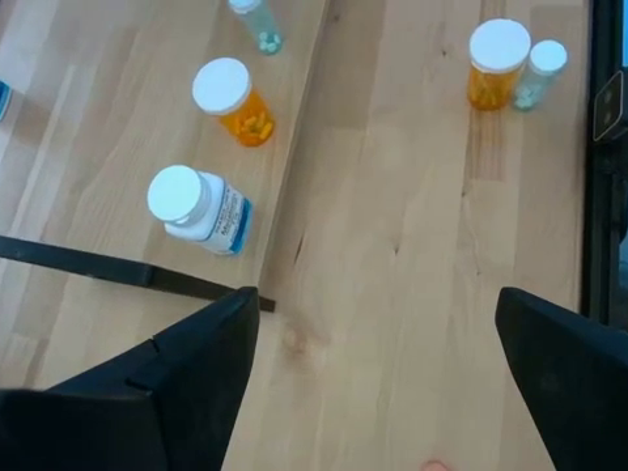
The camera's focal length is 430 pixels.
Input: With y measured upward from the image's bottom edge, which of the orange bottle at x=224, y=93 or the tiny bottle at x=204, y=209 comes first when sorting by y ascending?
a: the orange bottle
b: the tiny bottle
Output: b
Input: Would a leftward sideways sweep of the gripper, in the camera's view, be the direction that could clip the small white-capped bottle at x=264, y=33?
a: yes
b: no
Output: a
